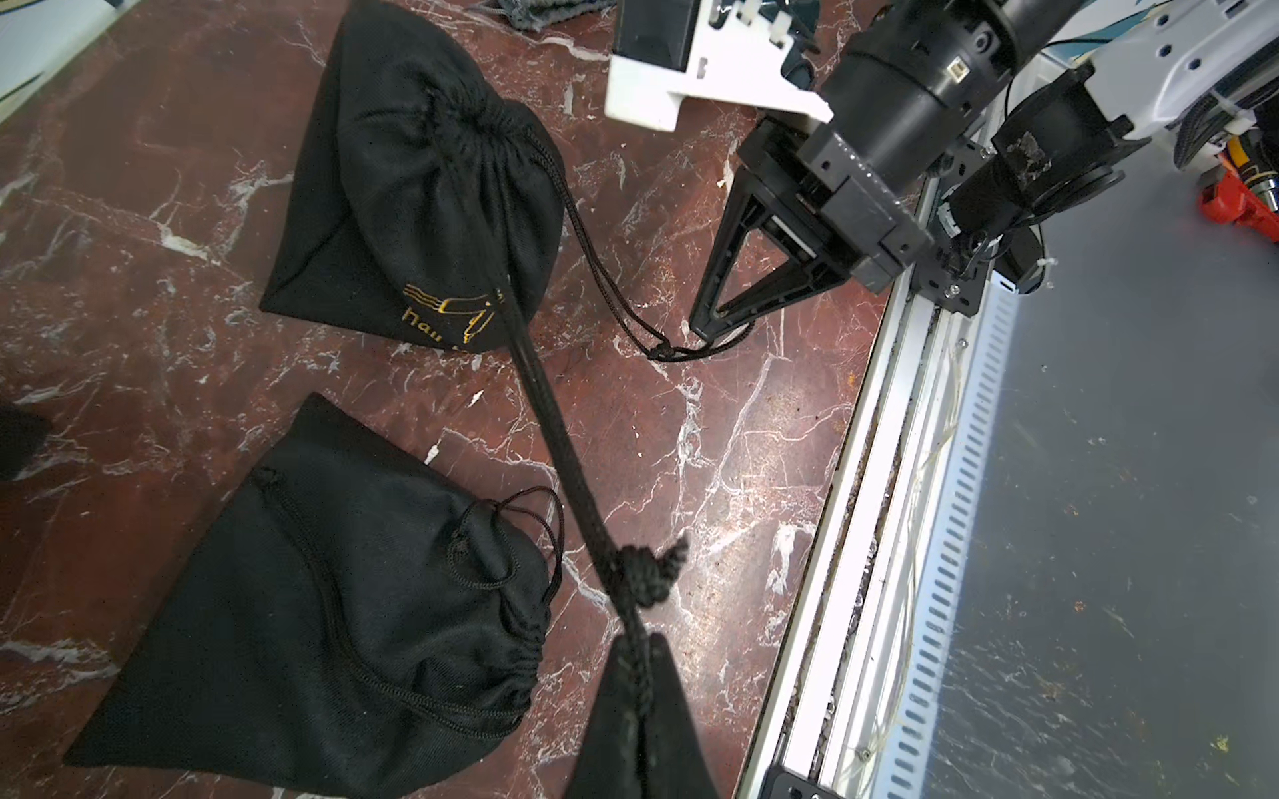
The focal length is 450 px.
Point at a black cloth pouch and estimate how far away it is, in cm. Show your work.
Location: (330, 667)
Opposite edges: (188, 563), (488, 752)
Span in pixels = sqrt((488 - 188)^2 + (752 - 563)^2) = 355 px
Actual span: about 18.5 cm
Depth = focal length * actual span / span in pixels = 450 * 18.5 / 355 = 23.5 cm
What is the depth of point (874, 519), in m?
0.391
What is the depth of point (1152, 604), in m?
0.410
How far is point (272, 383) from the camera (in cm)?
33.2
